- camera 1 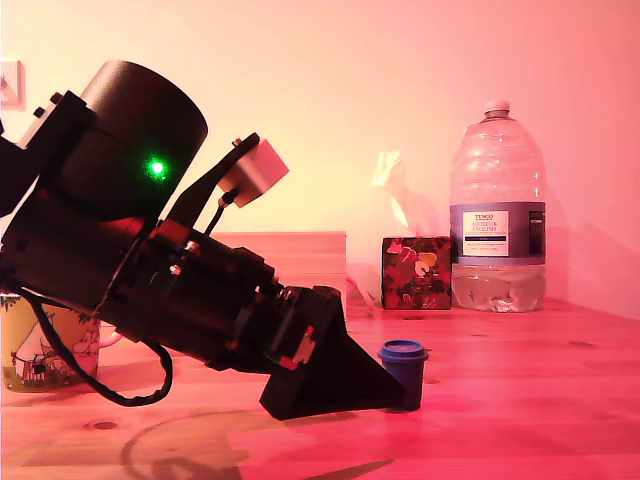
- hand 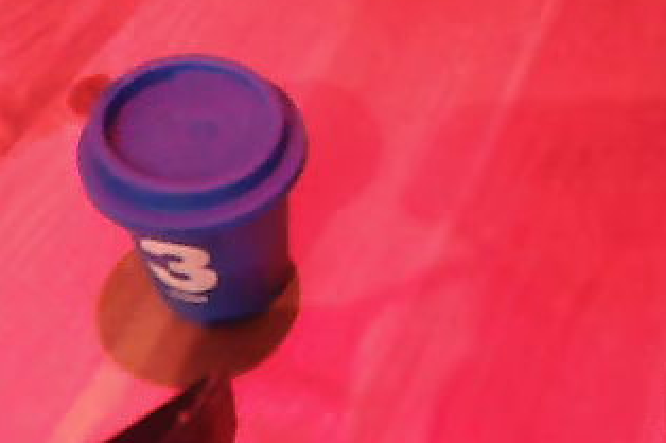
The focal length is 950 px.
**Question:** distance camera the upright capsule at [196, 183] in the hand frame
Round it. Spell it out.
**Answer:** six inches

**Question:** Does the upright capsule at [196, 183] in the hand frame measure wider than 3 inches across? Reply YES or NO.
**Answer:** NO

